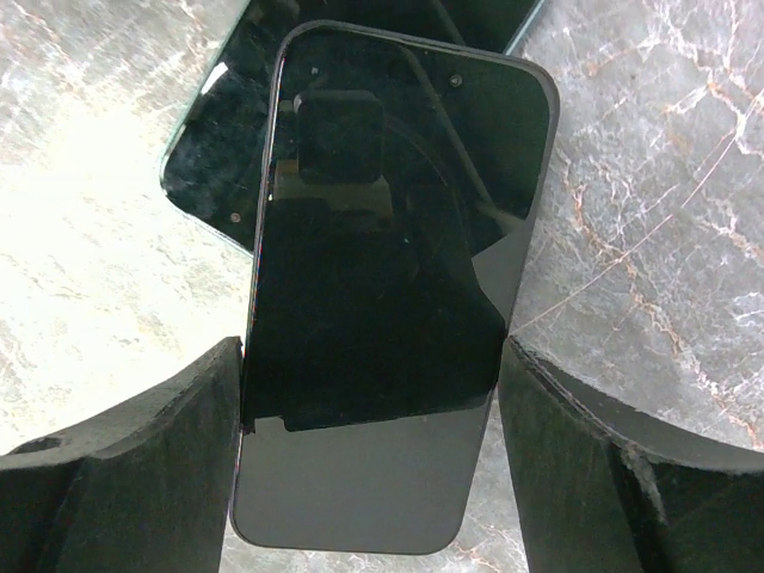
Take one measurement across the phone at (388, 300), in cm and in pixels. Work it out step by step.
Actual size ~ 7.0 cm
Edges: (254, 275), (507, 324)
Size in the image = sqrt((507 - 254)**2 + (324 - 275)**2) = 258 px
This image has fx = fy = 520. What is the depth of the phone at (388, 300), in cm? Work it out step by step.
Distance from the camera = focal length * actual size / size in the image = 520 * 7.0 / 258 = 14.1 cm
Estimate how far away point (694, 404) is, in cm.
17.6
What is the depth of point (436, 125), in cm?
12.9
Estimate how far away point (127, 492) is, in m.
0.073
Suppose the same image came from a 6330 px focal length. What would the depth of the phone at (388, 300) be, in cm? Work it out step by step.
Distance from the camera = focal length * actual size / size in the image = 6330 * 7.0 / 258 = 171.7 cm
